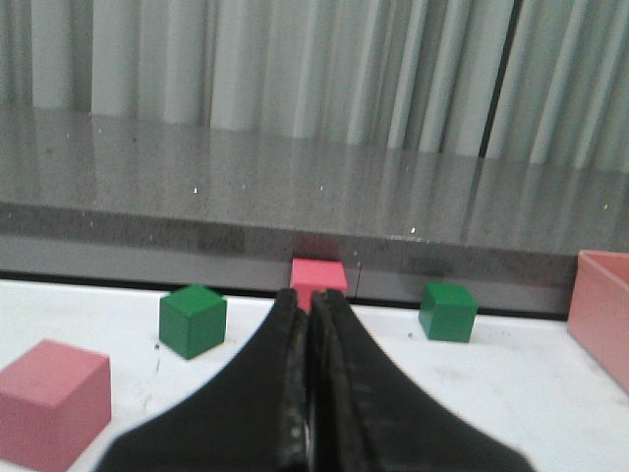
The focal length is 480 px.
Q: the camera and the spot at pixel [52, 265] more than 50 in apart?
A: no
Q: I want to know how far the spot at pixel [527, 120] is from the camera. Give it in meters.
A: 1.209 m or so.
